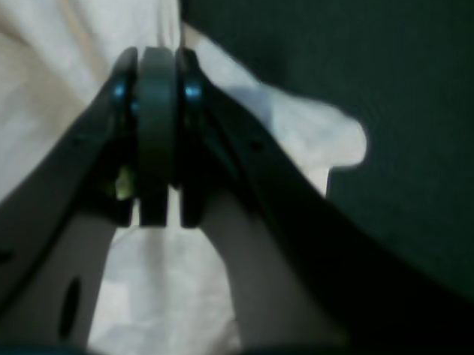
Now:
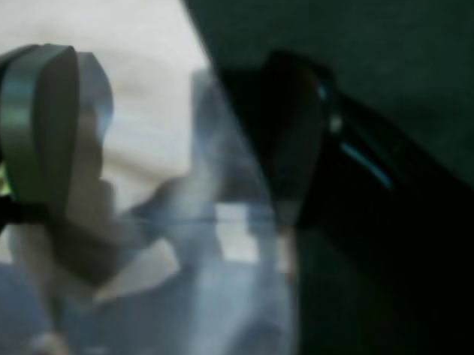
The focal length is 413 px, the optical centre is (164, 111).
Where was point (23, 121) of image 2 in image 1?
moved
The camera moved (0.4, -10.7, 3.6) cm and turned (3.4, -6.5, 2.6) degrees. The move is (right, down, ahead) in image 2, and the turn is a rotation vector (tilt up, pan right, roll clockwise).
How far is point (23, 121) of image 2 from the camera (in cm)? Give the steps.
In image 1: it moved, so can't triangulate
Depth ≈ 7.9 cm
